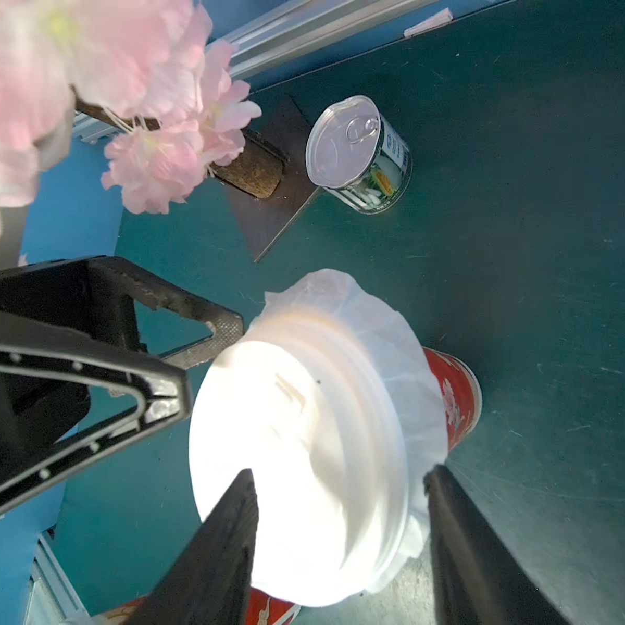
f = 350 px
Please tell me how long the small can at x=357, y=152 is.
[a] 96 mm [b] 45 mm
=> a
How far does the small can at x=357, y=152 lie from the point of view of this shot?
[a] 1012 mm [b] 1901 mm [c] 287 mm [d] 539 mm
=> c
